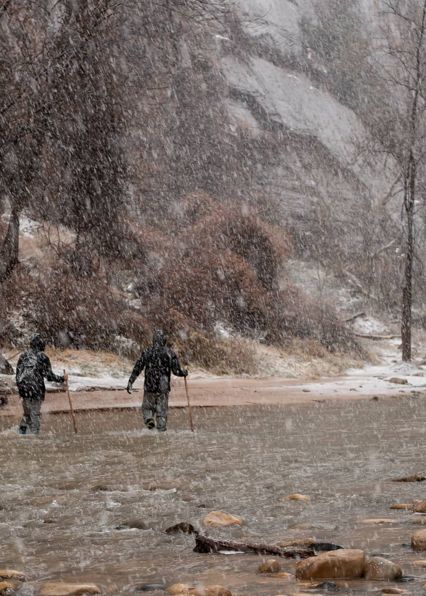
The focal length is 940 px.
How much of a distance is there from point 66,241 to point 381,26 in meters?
21.4

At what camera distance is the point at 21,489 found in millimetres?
9072

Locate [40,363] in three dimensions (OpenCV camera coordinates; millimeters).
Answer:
(-2559, 972, 14185)

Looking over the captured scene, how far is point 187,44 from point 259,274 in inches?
472

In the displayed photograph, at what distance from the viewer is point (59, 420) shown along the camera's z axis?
1673 cm

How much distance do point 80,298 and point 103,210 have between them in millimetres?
6161

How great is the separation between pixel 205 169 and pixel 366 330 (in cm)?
936

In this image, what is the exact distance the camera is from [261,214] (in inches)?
1475

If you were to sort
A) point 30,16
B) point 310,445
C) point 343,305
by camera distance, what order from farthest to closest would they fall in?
point 343,305 > point 30,16 > point 310,445

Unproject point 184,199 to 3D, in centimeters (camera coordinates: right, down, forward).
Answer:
(-106, -368, 3509)

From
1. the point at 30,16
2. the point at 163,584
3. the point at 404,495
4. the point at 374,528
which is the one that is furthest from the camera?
the point at 30,16

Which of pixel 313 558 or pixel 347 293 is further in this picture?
pixel 347 293

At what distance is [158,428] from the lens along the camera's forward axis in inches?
582

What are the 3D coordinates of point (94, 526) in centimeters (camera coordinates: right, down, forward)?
(-87, 167, 707)

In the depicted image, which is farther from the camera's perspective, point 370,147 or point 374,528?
point 370,147

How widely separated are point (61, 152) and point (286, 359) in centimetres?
1289

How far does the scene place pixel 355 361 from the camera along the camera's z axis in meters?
30.7

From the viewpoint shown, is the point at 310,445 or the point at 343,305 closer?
the point at 310,445

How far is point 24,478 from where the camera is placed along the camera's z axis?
9.88 m

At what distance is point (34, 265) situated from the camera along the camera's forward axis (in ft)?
88.3

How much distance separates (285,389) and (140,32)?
924 cm

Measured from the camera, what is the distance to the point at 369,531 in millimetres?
6448

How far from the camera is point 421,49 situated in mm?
32973
